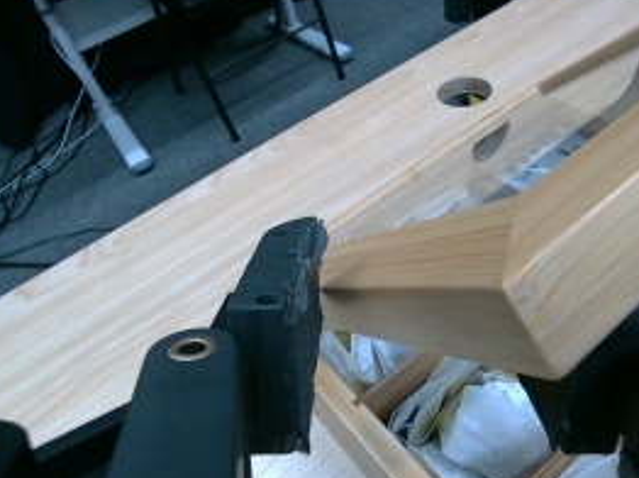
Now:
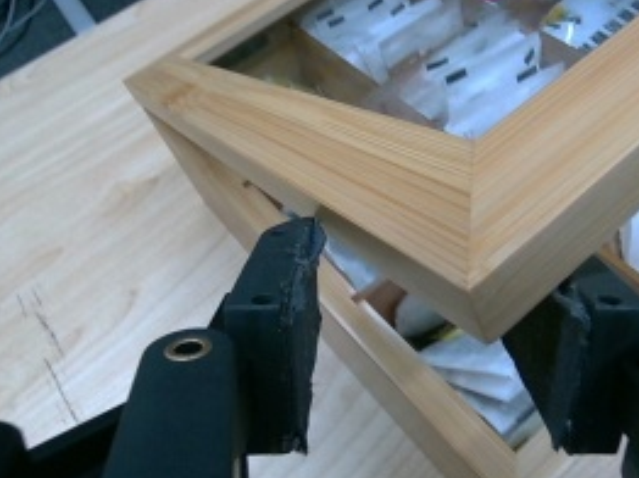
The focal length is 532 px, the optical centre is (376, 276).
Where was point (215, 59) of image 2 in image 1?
hidden
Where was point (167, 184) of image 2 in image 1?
hidden
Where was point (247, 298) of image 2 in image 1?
on the gripper
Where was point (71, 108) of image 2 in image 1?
[154, 277]
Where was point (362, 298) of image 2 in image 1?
out of view
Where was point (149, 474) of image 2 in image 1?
on the gripper
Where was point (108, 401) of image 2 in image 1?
out of view
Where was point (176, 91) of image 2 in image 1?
hidden
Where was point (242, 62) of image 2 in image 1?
hidden
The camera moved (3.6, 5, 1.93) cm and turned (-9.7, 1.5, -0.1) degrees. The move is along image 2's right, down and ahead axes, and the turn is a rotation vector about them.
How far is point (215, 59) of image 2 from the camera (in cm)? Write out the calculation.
In image 1: hidden, so can't triangulate
Estimated depth ≈ 24.1 cm
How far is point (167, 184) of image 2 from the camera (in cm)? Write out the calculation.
In image 1: hidden, so can't triangulate
Estimated depth ≈ 31.4 cm
